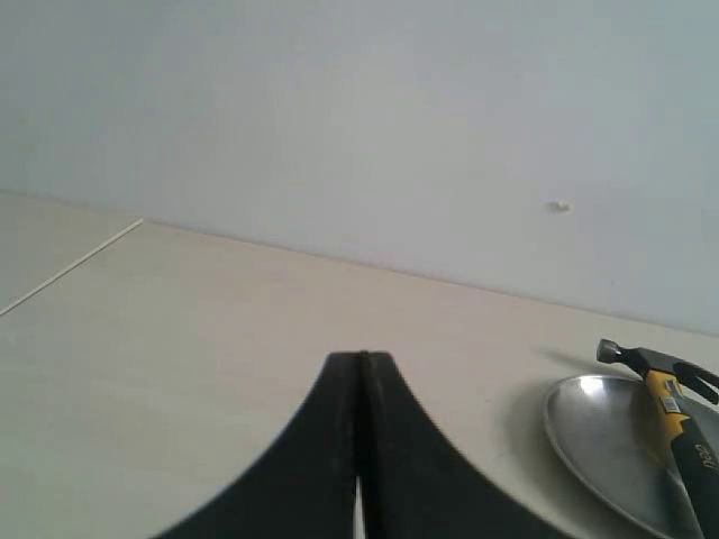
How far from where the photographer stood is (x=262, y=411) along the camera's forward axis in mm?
434

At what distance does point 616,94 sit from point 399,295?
31.9cm

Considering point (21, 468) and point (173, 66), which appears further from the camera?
point (173, 66)

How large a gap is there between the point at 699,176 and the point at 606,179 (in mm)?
94

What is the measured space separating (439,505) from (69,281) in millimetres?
590

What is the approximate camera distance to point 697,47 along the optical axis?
554 millimetres

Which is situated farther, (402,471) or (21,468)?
(21,468)

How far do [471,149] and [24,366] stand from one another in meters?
0.486

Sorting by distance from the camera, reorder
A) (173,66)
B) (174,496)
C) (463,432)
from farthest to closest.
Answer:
1. (173,66)
2. (463,432)
3. (174,496)

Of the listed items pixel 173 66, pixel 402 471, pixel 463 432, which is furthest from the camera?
pixel 173 66

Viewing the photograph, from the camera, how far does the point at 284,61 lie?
0.631 m

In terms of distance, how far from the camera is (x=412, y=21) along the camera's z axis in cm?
58.9

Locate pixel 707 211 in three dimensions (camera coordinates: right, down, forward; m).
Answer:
(0.390, -0.037, 0.623)

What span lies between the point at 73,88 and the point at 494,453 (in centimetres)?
63.3

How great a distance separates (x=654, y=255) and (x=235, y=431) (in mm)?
520

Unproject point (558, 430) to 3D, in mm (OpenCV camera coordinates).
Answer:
(162, 150, 450)

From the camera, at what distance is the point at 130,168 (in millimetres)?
725

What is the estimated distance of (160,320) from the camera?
0.529 meters

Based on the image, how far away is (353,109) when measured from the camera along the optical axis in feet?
2.107

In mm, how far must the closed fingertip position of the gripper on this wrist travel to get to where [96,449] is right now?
327

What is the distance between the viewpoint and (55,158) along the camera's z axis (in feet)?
2.418

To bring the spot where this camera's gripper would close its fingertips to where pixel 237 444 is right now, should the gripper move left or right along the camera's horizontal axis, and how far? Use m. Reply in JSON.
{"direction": "left", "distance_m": 0.088}

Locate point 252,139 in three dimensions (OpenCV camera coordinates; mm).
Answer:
(-129, -129, 680)

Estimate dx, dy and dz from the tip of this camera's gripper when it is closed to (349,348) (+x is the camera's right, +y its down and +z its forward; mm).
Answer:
(-9, 69, 416)

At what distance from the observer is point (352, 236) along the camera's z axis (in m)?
0.717

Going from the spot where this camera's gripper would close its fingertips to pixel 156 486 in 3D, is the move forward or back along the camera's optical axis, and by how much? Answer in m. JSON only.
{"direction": "forward", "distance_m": 0.234}
